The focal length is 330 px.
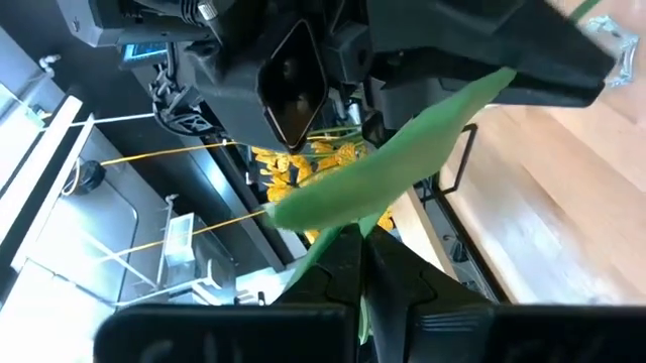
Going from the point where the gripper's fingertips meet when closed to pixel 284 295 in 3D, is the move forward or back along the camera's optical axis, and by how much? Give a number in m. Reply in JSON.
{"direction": "back", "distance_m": 0.048}

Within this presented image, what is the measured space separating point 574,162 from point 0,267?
239.6 cm

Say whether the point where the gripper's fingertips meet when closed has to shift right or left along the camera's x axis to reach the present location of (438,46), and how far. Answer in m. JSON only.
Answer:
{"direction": "right", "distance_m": 0.032}

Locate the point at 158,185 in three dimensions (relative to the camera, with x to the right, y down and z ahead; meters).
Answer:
(-1.898, 0.003, 3.693)

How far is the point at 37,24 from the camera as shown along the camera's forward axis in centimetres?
253.3

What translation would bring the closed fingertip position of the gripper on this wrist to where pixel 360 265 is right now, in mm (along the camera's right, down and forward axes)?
(-2, 0, -33)

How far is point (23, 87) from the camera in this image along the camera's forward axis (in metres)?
2.550

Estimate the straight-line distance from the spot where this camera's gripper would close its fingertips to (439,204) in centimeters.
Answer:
70.4

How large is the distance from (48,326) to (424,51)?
3.205 metres

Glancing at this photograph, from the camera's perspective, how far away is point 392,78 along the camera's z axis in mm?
144

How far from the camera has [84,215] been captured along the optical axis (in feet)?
9.494

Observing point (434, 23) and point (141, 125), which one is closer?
point (434, 23)

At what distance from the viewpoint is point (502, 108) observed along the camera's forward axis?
432 mm

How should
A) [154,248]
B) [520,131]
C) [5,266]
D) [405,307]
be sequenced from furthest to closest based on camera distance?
[154,248] > [5,266] > [520,131] > [405,307]

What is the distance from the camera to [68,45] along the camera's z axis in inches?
103.36

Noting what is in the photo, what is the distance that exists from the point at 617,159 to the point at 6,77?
11.611 feet

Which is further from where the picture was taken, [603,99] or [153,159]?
[153,159]

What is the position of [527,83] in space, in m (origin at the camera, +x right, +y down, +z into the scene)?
(0.067, -0.034, 0.108)

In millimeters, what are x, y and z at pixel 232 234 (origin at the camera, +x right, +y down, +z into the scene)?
(-1225, 652, 4286)

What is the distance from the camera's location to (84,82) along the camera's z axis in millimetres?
2803

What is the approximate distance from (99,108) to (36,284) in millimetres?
1550

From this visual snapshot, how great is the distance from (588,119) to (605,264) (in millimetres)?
158

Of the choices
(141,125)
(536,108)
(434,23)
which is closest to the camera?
(434,23)

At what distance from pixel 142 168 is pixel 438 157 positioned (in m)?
4.036

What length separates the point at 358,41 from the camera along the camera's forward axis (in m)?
0.135

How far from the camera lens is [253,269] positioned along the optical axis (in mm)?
4560

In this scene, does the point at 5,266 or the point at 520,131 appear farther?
the point at 5,266
